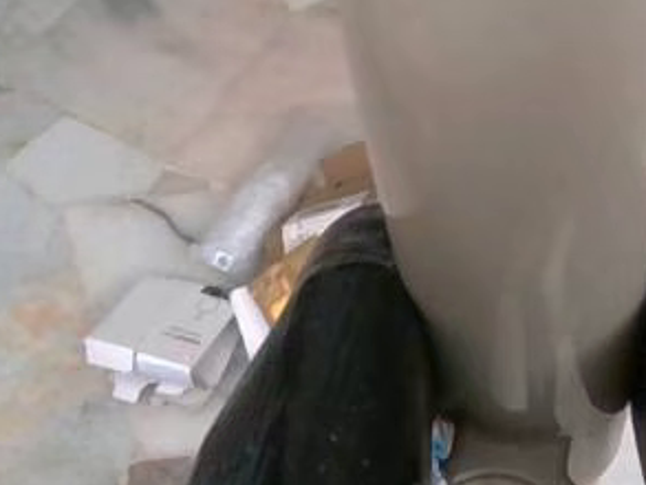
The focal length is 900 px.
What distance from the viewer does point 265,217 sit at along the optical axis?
99.0 cm

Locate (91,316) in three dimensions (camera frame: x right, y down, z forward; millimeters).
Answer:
(-244, 79, 993)

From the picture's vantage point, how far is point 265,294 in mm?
902

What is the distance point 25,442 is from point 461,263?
927 mm

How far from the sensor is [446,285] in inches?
2.68

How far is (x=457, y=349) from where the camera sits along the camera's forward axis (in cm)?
7.2

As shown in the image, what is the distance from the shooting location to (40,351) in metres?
0.979

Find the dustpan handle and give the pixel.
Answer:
(519, 65)

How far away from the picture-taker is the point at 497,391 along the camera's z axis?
0.075 metres

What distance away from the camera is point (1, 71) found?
4.135 feet

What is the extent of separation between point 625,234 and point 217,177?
40.50 inches

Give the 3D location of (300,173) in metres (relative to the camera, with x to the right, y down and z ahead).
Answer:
(-0.023, -0.079, 1.038)

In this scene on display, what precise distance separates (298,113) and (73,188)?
0.282 metres

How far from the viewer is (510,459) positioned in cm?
7.8
